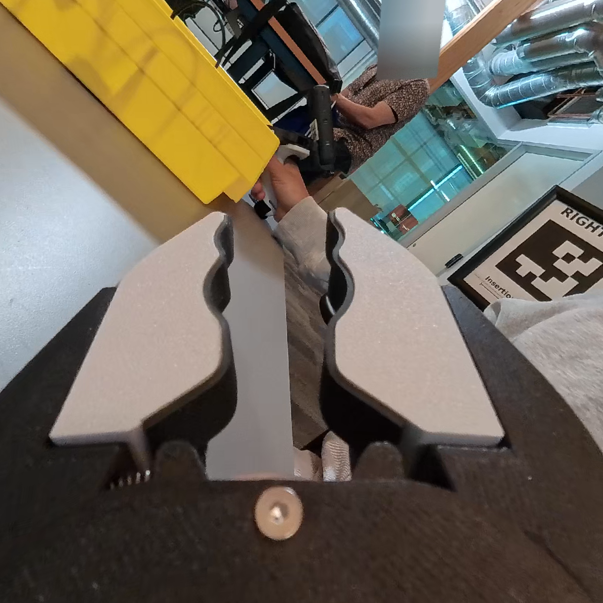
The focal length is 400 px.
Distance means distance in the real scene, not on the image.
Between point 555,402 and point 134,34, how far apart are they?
1.315 feet

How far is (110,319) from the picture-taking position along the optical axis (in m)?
0.084

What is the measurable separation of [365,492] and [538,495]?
0.025 meters

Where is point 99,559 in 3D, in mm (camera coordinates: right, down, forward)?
(-23, 29, 50)

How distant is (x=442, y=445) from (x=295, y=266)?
22.39 inches

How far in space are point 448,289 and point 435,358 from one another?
22 millimetres

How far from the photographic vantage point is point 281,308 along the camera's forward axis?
1.297 ft

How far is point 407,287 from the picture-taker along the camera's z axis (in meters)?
0.095

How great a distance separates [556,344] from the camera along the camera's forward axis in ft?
1.109

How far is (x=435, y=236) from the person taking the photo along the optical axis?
392.0 centimetres

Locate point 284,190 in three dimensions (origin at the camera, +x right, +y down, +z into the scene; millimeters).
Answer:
(-23, -160, 541)

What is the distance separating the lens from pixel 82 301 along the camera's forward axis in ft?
0.589

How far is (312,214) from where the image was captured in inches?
21.53

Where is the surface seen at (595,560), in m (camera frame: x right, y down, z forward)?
(0.036, 0.031, 0.057)

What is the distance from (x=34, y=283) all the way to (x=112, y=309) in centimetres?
10.3

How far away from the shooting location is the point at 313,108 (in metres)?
0.539

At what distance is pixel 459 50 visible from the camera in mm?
2571
